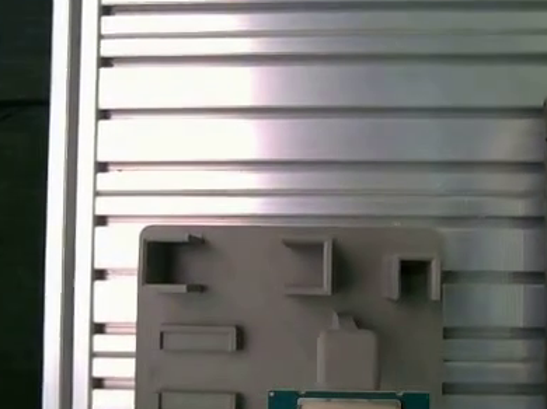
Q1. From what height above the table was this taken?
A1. It's 403 mm up.

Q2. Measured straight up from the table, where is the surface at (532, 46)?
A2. It's 0 mm up.

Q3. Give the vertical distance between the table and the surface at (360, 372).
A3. It's 147 mm up.

